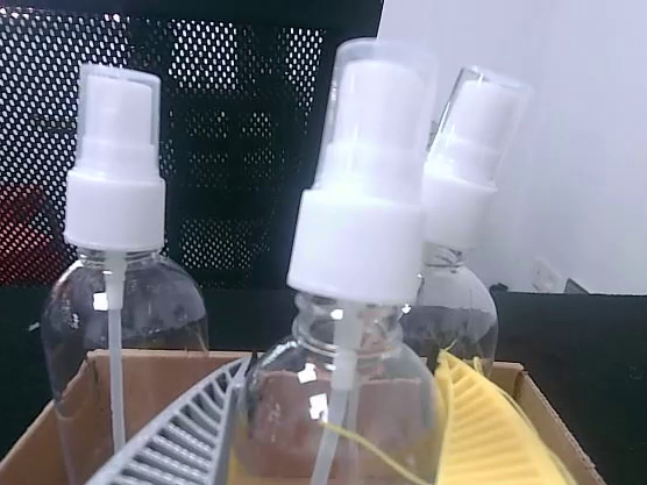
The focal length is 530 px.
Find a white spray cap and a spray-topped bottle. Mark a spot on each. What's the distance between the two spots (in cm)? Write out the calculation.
White spray cap: at (114, 183), depth ≈ 12.0 cm
Spray-topped bottle: at (450, 316), depth ≈ 13.6 cm
Offset in the image plane ≈ 8.6 cm
Depth offset = 13.6 − 12.0 = 1.6 cm
Straight-line distance = √(offset in the image plane² + depth offset²) = √(8.6² + 1.6²) = 8.7 cm
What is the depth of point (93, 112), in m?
0.118
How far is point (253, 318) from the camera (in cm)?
34.3
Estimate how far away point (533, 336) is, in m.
0.347
